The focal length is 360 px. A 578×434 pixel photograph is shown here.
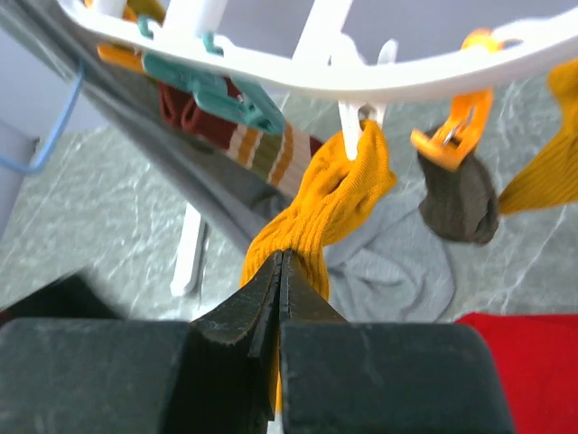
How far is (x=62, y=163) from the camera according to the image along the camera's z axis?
2.551 ft

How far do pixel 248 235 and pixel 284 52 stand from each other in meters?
0.322

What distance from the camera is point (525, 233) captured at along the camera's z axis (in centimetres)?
44.4

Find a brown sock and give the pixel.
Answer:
(465, 203)

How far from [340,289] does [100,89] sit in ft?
1.137

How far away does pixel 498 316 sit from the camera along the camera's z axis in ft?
1.218

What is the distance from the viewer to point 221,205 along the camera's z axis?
15.76 inches

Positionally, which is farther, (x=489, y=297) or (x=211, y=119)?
(x=489, y=297)

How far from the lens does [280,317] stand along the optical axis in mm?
82

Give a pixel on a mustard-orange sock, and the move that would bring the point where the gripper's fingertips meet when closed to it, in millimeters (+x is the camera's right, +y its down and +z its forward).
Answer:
(330, 212), offset (19, -19, -3)

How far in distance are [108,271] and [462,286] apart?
573 mm

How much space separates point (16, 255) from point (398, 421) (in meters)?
0.901

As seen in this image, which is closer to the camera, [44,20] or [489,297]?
[44,20]

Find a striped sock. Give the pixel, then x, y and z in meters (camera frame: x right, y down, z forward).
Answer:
(263, 149), at (-0.028, -0.057, 0.310)

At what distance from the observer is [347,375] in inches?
1.21

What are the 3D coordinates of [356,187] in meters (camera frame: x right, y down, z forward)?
(0.025, -0.011, 0.147)

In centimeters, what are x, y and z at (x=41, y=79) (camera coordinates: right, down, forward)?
(-48.7, -26.0, 67.1)

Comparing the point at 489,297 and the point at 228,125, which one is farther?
the point at 489,297

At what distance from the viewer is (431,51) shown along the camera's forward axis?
55.0cm

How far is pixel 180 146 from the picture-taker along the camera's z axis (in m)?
0.343
